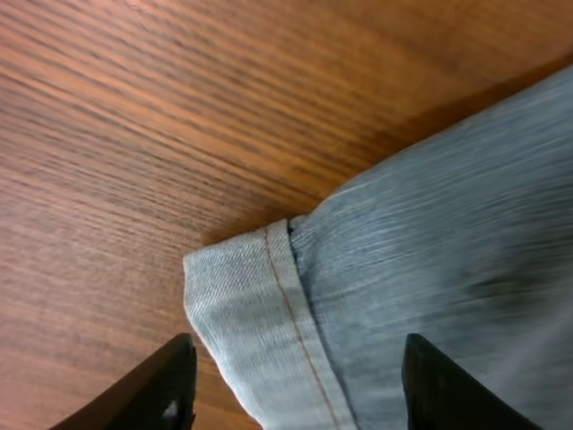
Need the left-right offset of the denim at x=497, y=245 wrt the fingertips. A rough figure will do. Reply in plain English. Estimate: 6 cm right.
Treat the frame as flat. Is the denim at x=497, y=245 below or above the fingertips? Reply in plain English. In the frame, the denim at x=497, y=245 is above the fingertips.
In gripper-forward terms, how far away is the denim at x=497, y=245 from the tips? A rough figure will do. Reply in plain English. 3 cm.
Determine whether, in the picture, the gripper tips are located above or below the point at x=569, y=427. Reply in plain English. In the picture, the gripper tips are above the point at x=569, y=427.
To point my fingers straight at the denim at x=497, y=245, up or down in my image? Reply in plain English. The gripper should go up.
